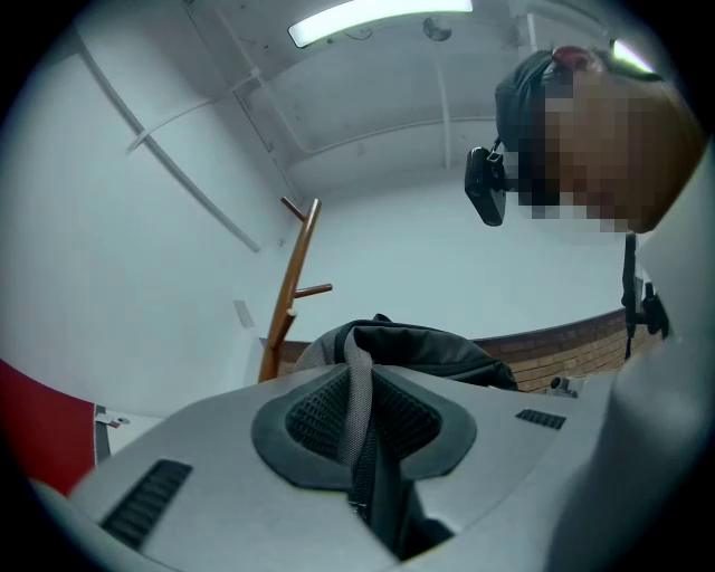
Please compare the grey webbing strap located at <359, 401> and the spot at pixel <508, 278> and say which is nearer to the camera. The grey webbing strap located at <359, 401>.
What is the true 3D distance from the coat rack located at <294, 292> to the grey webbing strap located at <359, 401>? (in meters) 0.284 meters.
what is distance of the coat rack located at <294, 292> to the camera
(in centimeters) 33.9 centimeters.
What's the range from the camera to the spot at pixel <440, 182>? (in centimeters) 132.7 centimeters.
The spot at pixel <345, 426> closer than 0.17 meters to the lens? Yes.
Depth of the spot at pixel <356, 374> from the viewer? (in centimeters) 10.0 centimeters.
